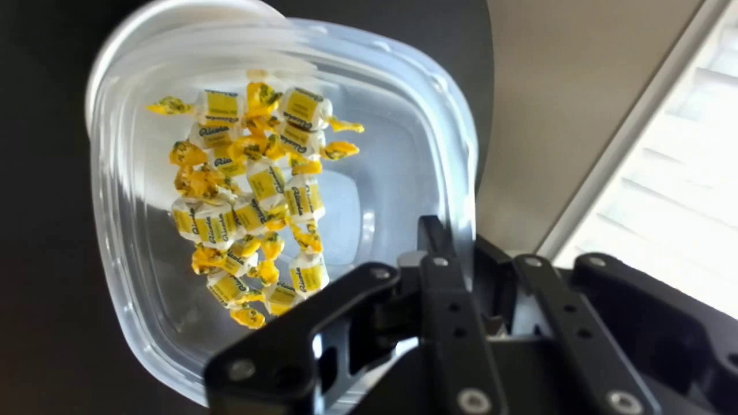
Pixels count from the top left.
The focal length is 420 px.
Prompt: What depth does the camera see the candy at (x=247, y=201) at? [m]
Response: It's 0.195 m away.

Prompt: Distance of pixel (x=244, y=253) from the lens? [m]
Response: That's 0.201 m.

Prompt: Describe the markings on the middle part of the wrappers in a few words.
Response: Yellow panels with dark lettering

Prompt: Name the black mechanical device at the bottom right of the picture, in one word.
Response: Gripper

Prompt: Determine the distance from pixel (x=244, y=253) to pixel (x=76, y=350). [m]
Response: Somewhere around 0.284 m.

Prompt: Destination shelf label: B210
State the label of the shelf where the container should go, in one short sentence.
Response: The container should go to shelf B210.

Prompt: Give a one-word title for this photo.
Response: Sweets

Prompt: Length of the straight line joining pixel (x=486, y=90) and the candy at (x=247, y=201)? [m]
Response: I get 0.512 m.

